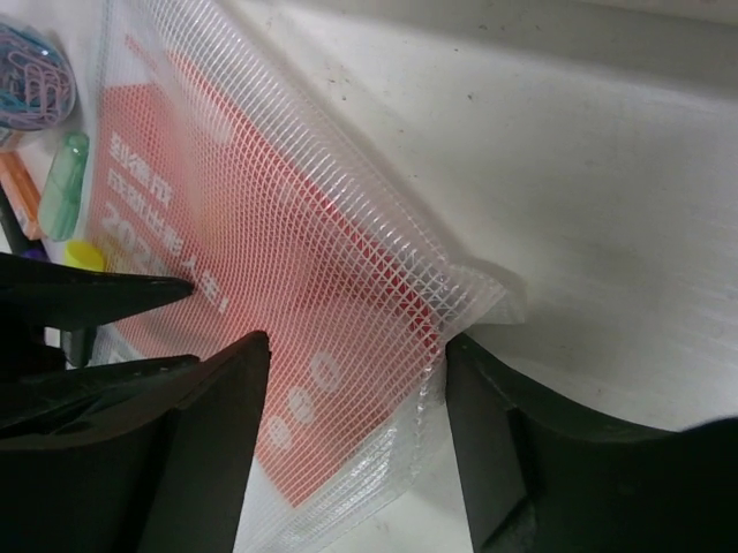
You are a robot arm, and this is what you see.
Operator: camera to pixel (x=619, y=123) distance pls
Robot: Roughly 10.5cm
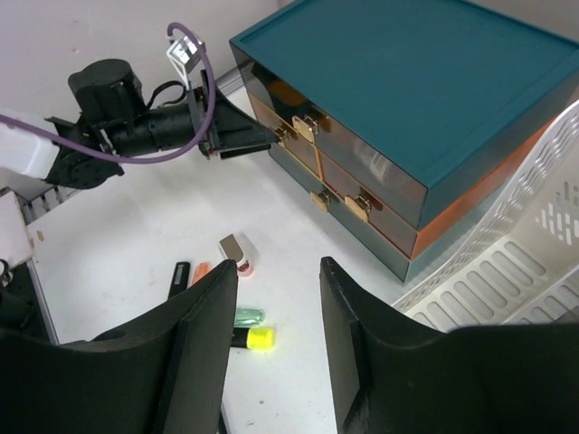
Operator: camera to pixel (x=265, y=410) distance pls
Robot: Roughly 43.9cm
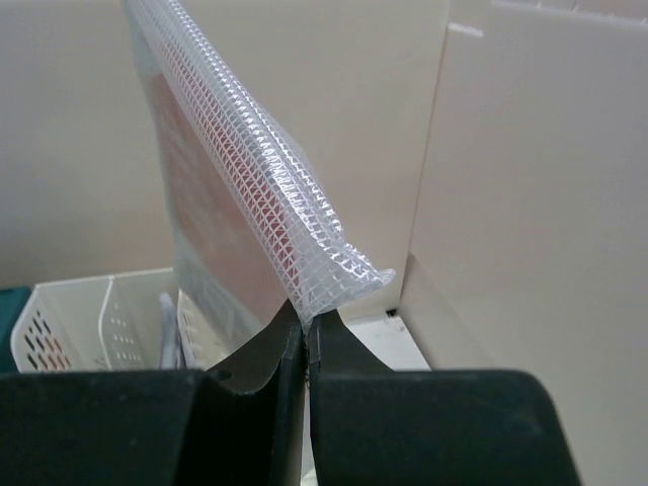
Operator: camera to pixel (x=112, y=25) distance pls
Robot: Roughly 42.2cm
